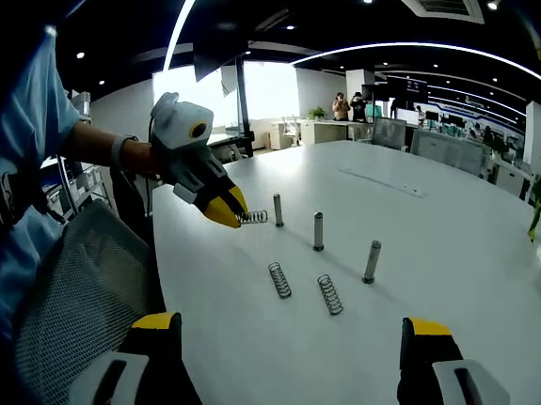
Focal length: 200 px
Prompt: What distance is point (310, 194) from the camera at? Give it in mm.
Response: It's roughly 468 millimetres from the lens.

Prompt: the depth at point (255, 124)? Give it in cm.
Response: 443.1 centimetres or so.

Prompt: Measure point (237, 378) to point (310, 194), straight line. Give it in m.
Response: Approximately 0.405 metres.

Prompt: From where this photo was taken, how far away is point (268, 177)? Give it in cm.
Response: It's about 61.4 centimetres away.

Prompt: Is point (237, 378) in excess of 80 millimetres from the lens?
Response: yes

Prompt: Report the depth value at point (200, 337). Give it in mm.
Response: Point (200, 337) sits about 171 millimetres away.

